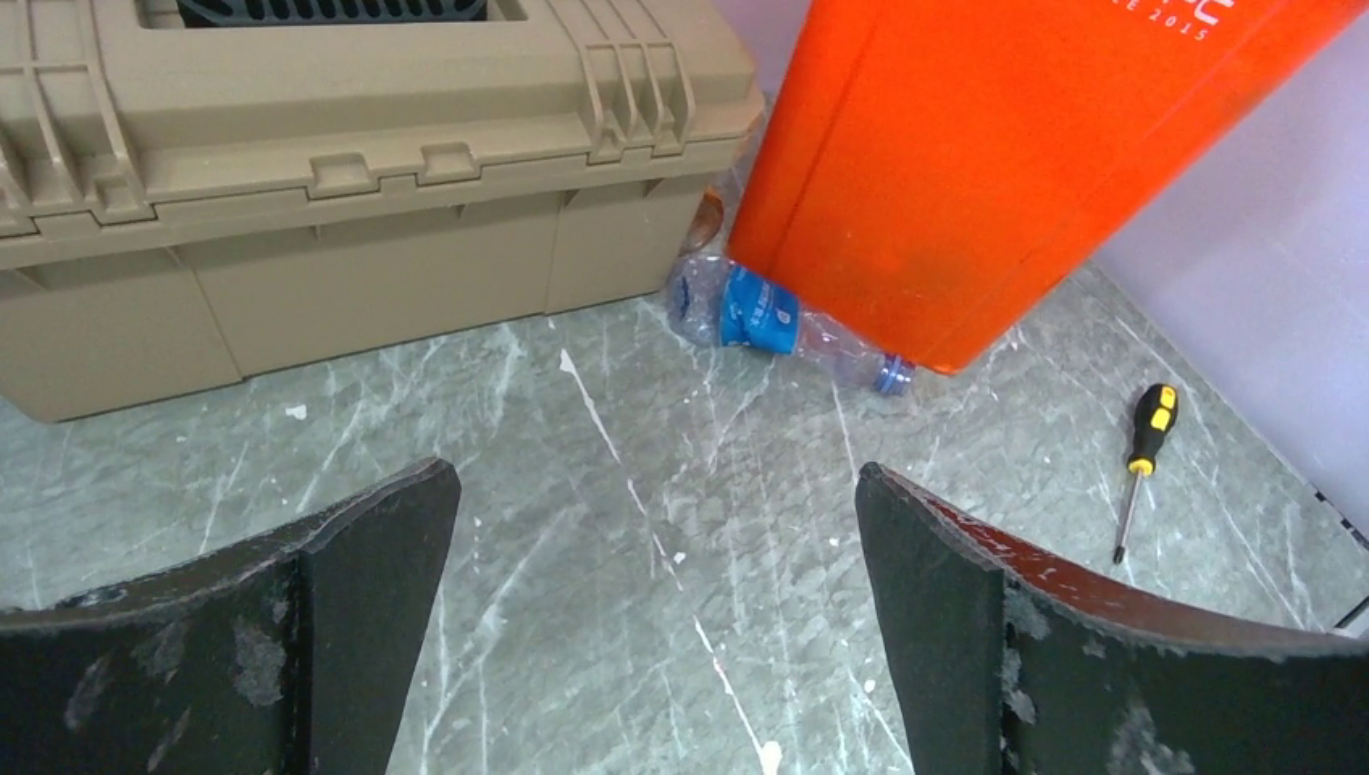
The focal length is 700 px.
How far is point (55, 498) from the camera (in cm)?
37.7
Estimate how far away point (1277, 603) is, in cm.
55.2
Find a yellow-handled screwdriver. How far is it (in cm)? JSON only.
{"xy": [1156, 407], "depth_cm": 60.7}
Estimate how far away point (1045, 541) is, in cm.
52.9
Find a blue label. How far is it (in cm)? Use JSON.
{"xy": [757, 323], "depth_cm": 51.7}
